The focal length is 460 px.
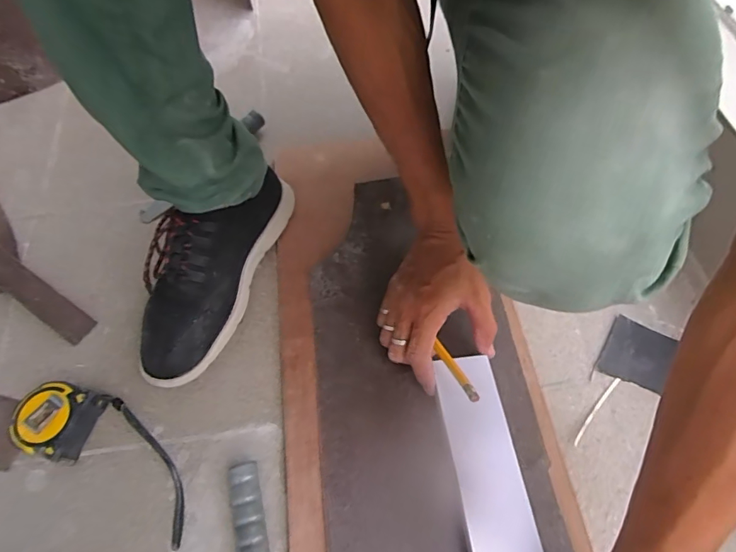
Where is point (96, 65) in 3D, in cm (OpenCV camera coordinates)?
(-19.0, -14.7, 30.6)

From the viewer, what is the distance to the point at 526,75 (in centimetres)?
23.4

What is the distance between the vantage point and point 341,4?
0.342m

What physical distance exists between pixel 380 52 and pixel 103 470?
17.55 inches

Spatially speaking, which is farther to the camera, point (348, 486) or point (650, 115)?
point (348, 486)

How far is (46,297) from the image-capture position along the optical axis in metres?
0.479

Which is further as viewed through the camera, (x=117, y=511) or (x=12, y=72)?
(x=12, y=72)

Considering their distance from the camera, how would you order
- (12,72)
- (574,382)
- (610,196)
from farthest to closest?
(12,72), (574,382), (610,196)

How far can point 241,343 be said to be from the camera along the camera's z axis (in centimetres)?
47.0

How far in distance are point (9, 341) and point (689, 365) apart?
609mm

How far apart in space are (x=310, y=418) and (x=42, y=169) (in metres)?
0.512

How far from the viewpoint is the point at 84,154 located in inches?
24.02

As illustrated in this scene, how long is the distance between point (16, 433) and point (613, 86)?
0.516m

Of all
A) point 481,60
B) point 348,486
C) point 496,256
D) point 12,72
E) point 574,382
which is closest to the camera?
point 496,256

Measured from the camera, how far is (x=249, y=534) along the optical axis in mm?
364

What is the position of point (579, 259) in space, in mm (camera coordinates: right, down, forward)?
(95, -8, 216)

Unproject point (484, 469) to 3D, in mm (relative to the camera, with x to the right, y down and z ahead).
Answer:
(96, 161, 388)

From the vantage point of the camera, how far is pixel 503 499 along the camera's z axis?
1.235 ft

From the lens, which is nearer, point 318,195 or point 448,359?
point 448,359

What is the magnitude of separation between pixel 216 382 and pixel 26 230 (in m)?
0.327

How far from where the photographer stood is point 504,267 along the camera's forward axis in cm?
23.1

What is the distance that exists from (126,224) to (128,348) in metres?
0.168

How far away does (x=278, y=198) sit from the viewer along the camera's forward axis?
0.505 meters
